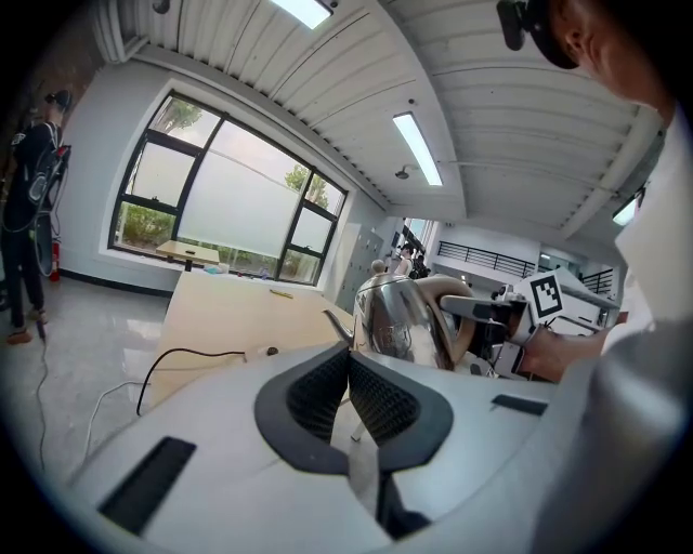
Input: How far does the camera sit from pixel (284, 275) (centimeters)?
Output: ~296 centimeters.
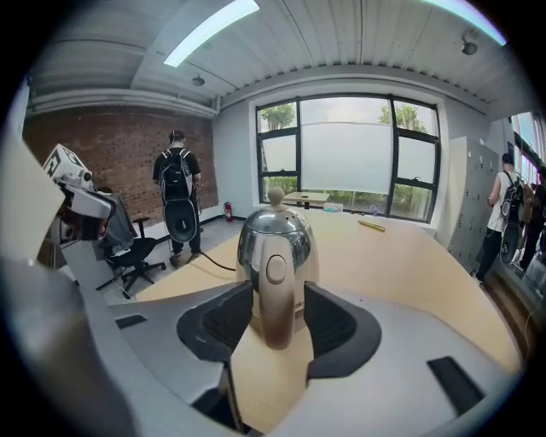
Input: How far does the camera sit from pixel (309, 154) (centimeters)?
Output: ~223 centimeters.
